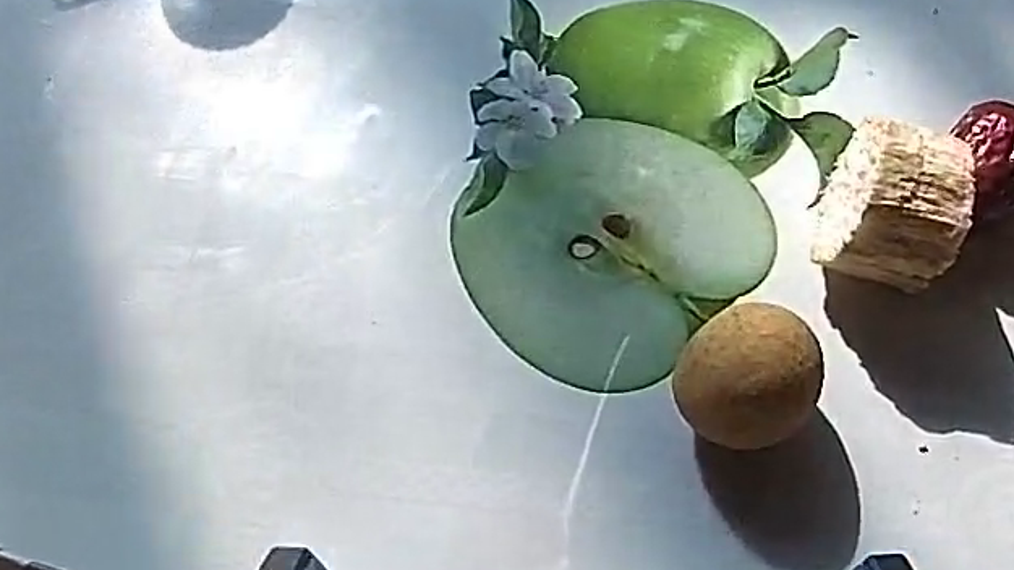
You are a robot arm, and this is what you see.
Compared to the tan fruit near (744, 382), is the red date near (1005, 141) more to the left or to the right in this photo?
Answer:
right
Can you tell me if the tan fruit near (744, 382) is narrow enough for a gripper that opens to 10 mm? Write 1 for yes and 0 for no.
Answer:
0
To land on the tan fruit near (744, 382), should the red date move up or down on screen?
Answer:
down
